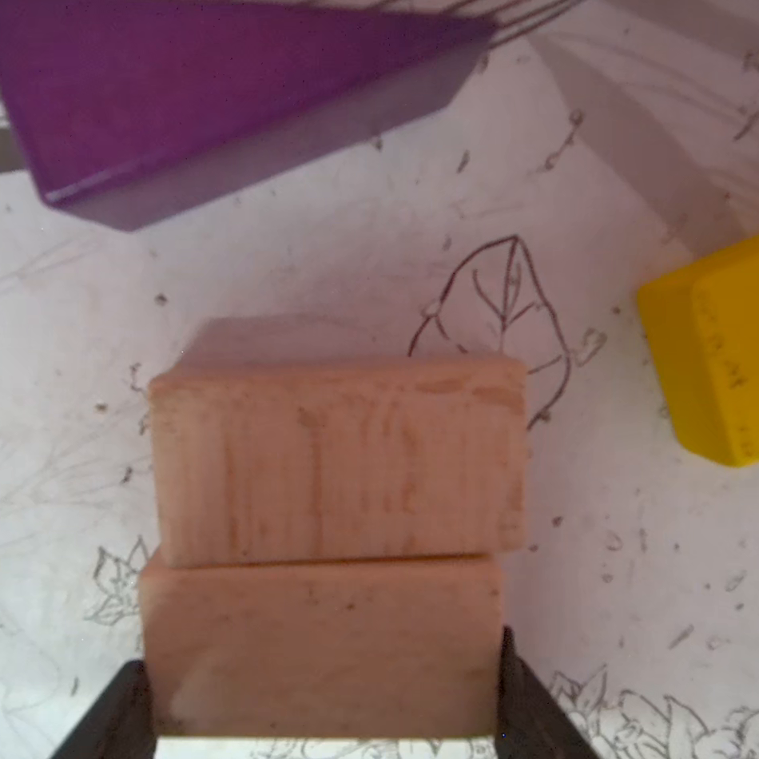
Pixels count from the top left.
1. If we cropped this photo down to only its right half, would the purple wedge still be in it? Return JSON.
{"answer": "no"}
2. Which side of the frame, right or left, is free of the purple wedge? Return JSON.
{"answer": "right"}
